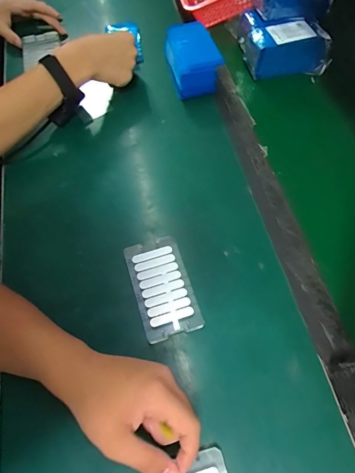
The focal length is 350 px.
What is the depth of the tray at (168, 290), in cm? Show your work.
Edge pixels: (135, 244), (167, 339)
Real size: about 12.1 cm
Size in the image = sqrt((167 - 135)^2 + (339 - 244)^2) = 100 px
Depth = focal length * real size / size in the image = 350 * 12.1 / 100 = 42.4 cm
